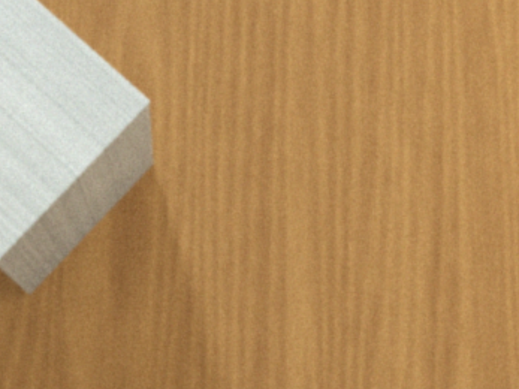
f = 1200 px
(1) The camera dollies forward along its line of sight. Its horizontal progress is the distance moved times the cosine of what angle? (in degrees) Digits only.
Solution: 79
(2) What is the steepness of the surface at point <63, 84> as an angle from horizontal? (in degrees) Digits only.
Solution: 0
